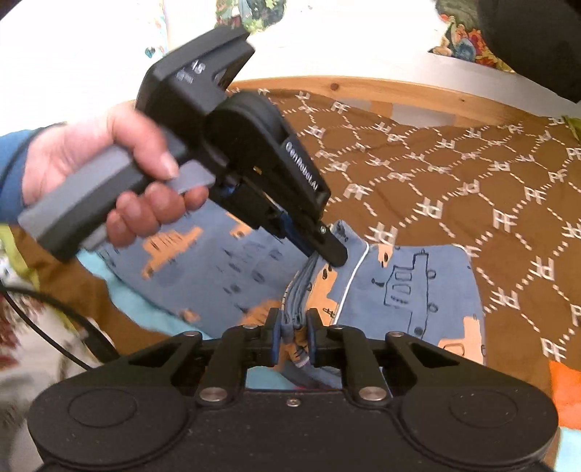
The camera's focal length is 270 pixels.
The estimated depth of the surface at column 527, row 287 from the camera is 19.5 cm.
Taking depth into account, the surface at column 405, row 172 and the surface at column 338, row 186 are 10.2 cm apart.
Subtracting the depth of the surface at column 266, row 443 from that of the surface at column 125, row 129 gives 7.5 cm.
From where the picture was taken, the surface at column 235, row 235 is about 31.3 cm away.
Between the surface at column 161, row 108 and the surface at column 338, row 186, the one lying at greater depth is the surface at column 338, row 186.
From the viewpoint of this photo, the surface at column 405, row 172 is 35.9 cm away.
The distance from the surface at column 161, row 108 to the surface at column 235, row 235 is 19.5 cm.
